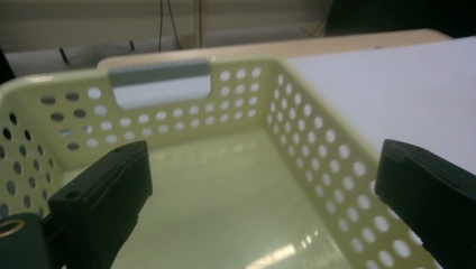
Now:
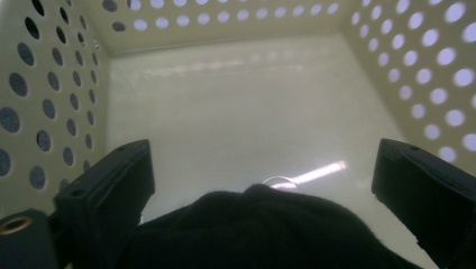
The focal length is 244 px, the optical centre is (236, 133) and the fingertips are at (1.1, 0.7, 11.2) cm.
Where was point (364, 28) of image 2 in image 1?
[275, 127]
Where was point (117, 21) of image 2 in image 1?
[72, 142]
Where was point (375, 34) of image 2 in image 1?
[282, 132]
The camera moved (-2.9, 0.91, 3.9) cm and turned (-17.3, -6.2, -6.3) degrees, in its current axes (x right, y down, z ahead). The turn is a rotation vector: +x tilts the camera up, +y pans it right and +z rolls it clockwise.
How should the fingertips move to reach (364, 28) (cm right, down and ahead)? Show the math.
Match in image 1: (275, 127)
Lens distortion: small
Corrected for the turn = (275, 127) rotated by (17.3, 6.2, 6.3) degrees = (310, 56)
Parallax in x = 310 - 364 = -54 px
Pixels from centre = 310 - 236 = 74 px
Depth = (focal length * move right - pixels from centre * move ahead) / parallax = (244 * (-2.9) - 74 * 3.9) / (-54) = (-707.6 - 288.6) / (-54) = -996.2 / (-54) = 18.4 cm
Right of the camera: about 9.7 cm
Down from the camera: about -8.1 cm
From the fingertips = (right, down, depth) - fingertips = (9.7, -8.1, 18.4) - (1.1, 0.7, 11.2) = (8.6, -8.8, 7.2) cm
Is that point where the fingertips would close? no
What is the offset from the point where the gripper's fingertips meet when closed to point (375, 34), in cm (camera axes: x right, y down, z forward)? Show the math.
Match in image 1: (282, 132)
Lens distortion: small
Corrected for the turn = (282, 132) rotated by (17.3, 6.2, 6.3) degrees = (317, 62)
Parallax in x = 317 - 375 = -58 px
Pixels from centre = 317 - 236 = 81 px
Depth = (focal length * move right - pixels from centre * move ahead) / parallax = (244 * (-2.9) - 81 * 3.9) / (-58) = (-707.6 - 315.9) / (-58) = -1023.5 / (-58) = 17.6 cm
Right of the camera: about 10.1 cm
Down from the camera: about -7.3 cm
From the fingertips = (right, down, depth) - fingertips = (10.1, -7.3, 17.6) - (1.1, 0.7, 11.2) = (9.0, -8.0, 6.4) cm
Is that point where the fingertips would close? no
